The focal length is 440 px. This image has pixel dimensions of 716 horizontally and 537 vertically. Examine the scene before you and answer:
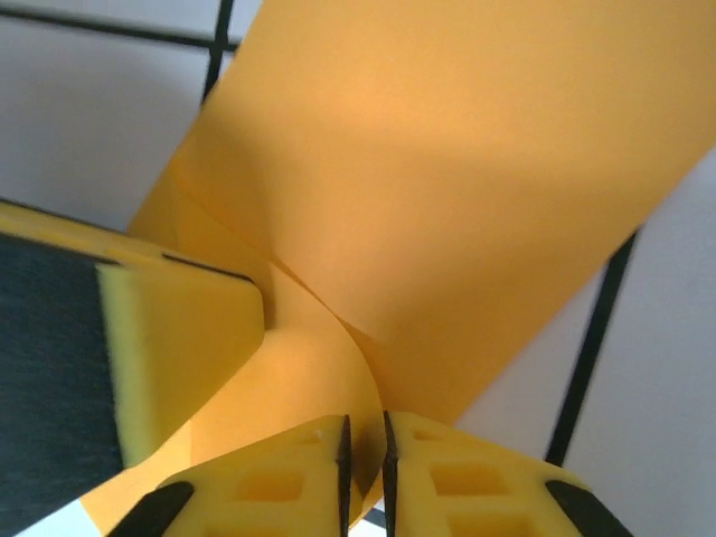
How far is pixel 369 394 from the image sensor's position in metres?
0.100

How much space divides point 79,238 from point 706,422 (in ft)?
0.404

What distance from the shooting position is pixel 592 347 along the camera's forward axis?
89 mm

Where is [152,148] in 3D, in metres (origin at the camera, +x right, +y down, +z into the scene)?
(-0.054, -0.033, 0.115)

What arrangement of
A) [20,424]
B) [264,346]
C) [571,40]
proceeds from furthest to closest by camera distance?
[264,346] → [571,40] → [20,424]

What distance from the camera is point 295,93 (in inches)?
4.05

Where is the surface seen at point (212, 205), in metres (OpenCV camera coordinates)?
(-0.037, -0.017, 0.111)

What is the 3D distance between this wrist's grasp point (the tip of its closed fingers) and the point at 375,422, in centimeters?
0.6

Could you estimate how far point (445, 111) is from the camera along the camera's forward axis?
0.094 m

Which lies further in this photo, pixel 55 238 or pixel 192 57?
pixel 192 57

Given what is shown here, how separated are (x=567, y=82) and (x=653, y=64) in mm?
15

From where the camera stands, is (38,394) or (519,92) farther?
(519,92)

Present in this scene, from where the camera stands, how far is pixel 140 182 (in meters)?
0.117

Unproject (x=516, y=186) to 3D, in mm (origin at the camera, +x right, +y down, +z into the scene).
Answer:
(33, -18, 91)

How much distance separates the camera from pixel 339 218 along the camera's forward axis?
0.102 metres

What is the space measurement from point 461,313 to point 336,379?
0.032 meters

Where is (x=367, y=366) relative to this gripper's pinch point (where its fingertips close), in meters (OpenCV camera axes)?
(0.000, -0.013, 0.008)

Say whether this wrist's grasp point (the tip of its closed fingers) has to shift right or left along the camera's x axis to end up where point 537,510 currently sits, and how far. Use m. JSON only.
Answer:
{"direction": "right", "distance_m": 0.021}

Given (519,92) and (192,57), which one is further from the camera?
(192,57)

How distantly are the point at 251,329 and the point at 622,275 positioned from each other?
0.258ft

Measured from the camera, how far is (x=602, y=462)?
0.090 metres

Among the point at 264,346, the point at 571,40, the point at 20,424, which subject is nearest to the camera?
the point at 20,424

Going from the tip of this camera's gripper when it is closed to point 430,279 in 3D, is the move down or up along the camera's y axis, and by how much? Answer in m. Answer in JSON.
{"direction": "up", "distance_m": 0.033}

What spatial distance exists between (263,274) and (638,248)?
0.265 ft

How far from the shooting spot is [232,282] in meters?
0.094

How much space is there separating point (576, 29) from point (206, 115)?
8.5 centimetres

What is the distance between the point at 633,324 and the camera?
0.284 feet
